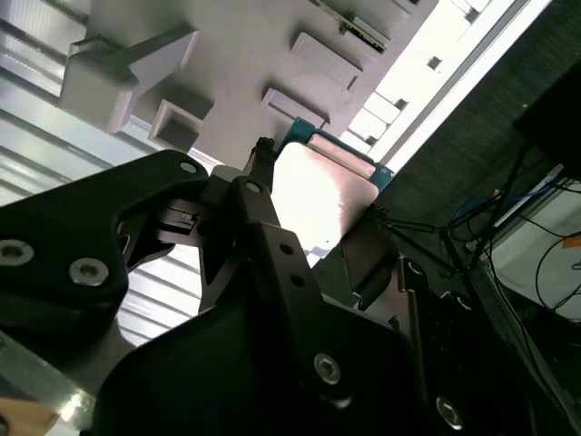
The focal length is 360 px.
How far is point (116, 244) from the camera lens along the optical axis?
0.072 meters

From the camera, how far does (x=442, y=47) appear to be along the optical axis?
0.280 m

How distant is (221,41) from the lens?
279 millimetres

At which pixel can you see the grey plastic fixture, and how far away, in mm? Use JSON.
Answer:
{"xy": [237, 54], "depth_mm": 284}

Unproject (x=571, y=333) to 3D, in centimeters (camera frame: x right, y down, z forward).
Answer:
(122.6, 51.0, 154.5)

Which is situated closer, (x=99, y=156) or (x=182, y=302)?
(x=99, y=156)

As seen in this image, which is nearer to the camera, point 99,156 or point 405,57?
point 405,57

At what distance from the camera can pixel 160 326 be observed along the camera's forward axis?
490 mm

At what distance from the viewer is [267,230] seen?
0.090 metres

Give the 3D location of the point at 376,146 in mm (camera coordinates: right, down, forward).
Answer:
(80, -64, 331)

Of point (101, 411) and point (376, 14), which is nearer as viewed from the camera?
point (101, 411)

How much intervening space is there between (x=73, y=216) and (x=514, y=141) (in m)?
1.393

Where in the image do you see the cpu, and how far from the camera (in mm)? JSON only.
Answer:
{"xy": [318, 191], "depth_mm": 141}

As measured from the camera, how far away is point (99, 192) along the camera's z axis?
0.082 m

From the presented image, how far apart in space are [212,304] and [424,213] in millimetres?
1387

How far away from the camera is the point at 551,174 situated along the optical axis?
0.974 meters

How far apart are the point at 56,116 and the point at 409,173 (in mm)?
1151

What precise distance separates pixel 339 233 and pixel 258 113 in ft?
0.624

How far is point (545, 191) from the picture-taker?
998 mm
